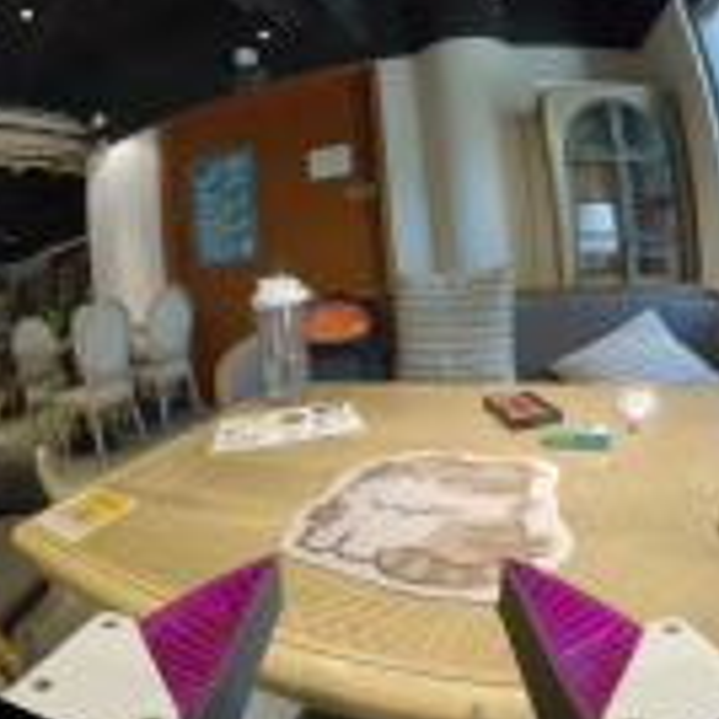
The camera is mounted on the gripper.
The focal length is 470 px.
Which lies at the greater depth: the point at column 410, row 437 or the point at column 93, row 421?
the point at column 93, row 421
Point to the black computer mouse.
I can't tell, because I don't see any black computer mouse.
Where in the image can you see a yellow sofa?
This photo doesn't show any yellow sofa.
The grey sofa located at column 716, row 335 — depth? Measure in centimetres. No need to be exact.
approximately 133 cm
